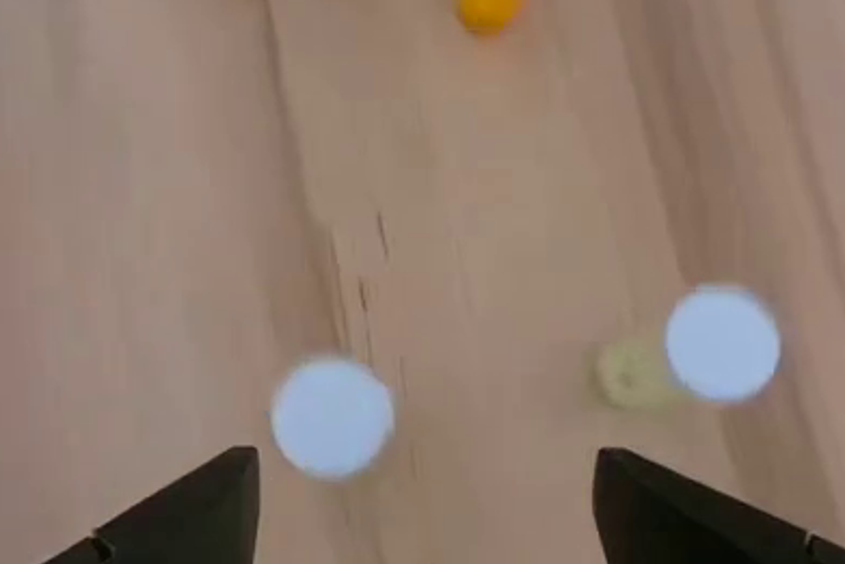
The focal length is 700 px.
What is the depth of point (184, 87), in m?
0.231
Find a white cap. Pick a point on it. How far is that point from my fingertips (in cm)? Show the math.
Where the fingertips would meet: at (442, 473), depth ≈ 10.9 cm
White cap: at (722, 327), depth ≈ 15.6 cm
Ahead = object depth − fingertip depth = 15.6 − 10.9 = 4.7 cm
Right of the fingertips ≈ 6.7 cm
Down from the fingertips ≈ -2.4 cm
Straight-line distance = √(ahead² + right² + down²) = √(4.7² + 6.7² + (-2.4)²) = 8.5 cm
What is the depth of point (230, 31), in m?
0.234
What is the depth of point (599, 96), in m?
0.230
